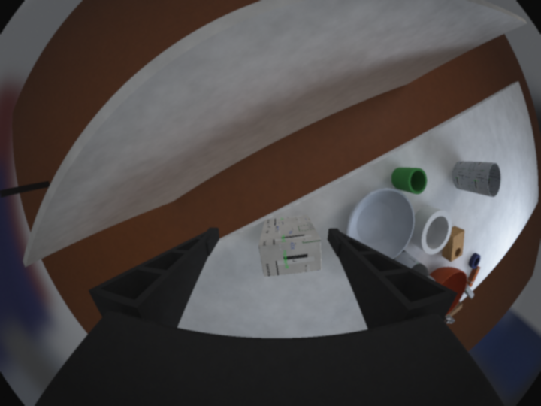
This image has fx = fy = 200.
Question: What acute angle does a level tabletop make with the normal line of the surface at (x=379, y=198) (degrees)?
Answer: 56°

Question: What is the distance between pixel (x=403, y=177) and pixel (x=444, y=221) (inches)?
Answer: 7 inches

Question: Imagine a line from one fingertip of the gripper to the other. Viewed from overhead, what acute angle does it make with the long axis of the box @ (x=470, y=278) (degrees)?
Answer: 79°

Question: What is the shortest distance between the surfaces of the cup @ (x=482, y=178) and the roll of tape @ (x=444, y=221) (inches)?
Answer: 4 inches

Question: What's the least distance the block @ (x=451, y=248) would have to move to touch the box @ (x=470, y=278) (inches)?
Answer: 7 inches

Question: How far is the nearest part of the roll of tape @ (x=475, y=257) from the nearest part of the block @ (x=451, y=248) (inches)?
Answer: 5 inches

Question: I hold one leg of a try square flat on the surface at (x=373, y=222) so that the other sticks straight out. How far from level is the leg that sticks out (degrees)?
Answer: 90°

